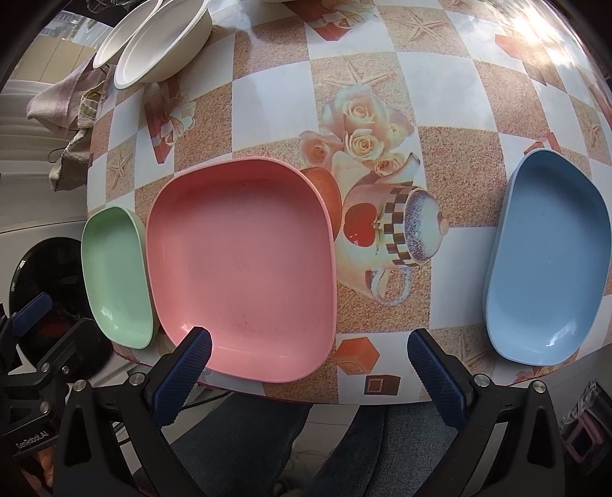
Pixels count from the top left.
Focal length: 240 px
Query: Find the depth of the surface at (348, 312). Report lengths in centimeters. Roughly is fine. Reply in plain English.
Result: The distance between the camera and the surface at (348, 312) comes out to 14 cm.
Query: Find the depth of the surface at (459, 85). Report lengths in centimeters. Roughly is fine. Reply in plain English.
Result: The distance between the camera and the surface at (459, 85) comes out to 10 cm.
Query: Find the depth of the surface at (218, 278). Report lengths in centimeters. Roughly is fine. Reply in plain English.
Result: The distance between the camera and the surface at (218, 278) comes out to 17 cm.
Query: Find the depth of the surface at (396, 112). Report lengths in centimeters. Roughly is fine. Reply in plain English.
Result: The distance between the camera and the surface at (396, 112) comes out to 11 cm.
